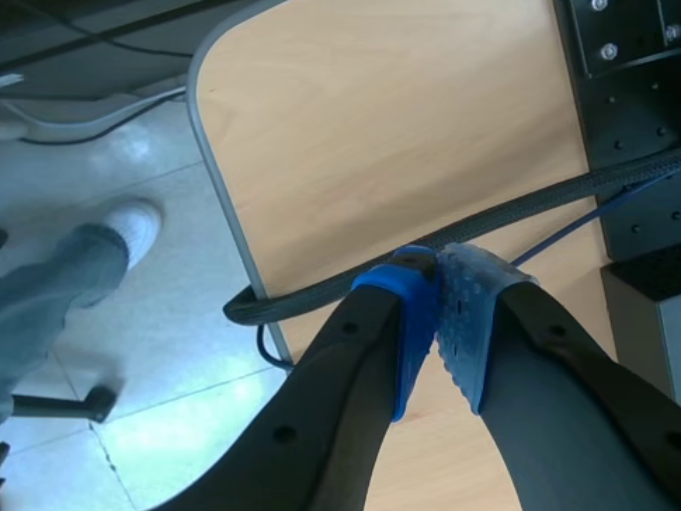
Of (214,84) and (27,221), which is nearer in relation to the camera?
(214,84)

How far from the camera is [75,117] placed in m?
1.055

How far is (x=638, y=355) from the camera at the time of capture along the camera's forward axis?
352 mm

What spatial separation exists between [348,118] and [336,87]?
0.021m

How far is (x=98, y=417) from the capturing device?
1167mm

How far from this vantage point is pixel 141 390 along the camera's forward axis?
1.181 m

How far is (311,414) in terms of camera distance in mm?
73

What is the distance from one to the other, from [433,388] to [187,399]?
89.6cm

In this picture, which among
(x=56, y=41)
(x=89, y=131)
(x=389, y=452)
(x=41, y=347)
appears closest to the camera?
(x=389, y=452)

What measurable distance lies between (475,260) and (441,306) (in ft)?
0.053

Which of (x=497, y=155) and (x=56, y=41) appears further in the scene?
(x=56, y=41)

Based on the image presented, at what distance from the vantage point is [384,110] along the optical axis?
35.4cm

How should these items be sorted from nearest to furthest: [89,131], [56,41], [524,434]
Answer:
[524,434] < [56,41] < [89,131]

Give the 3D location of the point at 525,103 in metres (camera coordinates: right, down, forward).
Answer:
(0.122, -0.100, 0.352)

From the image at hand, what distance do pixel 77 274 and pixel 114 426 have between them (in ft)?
1.412

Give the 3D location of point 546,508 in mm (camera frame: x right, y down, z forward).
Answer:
(33, 41, 86)

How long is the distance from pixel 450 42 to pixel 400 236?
12.9cm

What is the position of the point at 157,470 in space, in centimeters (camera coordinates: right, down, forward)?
(-39.1, 46.5, 122.6)

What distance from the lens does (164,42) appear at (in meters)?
0.659

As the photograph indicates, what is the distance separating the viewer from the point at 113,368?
1170 millimetres

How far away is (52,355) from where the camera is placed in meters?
1.167

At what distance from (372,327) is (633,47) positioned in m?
0.320

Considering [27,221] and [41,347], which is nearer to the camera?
[41,347]
